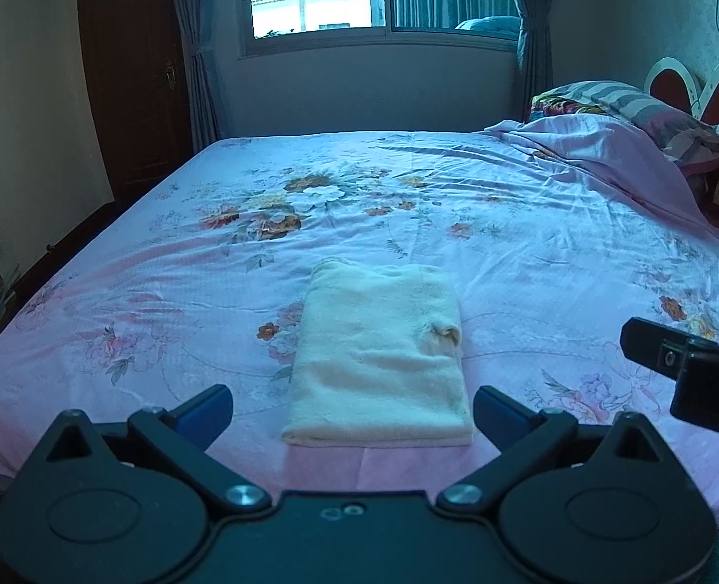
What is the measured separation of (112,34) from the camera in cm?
160.7

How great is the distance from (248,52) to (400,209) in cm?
181.3

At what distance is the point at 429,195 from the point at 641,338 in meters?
0.73

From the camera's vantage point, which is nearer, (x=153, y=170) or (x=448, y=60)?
(x=448, y=60)

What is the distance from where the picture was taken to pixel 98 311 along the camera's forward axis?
1.756 ft

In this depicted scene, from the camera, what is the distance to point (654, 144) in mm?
749

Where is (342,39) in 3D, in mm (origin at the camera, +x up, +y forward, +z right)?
(1453, 1767, -92)

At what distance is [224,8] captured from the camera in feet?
5.27

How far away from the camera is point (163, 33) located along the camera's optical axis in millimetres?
1649

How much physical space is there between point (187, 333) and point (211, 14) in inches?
83.70

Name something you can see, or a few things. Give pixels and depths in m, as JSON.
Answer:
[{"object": "bunched pink blanket", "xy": [608, 158], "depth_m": 0.813}, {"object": "cream folded garment", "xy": [378, 356], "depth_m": 0.393}, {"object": "dark wardrobe", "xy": [131, 88], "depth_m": 1.866}, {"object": "pink floral bed sheet", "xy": [538, 242], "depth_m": 0.636}]

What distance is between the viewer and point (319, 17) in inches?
71.34

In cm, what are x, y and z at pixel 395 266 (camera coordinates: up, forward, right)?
(3.7, 54.9, 5.3)

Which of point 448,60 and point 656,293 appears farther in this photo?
point 448,60

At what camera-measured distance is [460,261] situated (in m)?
0.59

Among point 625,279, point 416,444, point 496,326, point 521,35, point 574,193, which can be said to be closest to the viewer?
point 416,444

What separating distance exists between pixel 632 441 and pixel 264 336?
0.45m

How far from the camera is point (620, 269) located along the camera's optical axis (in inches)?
22.19
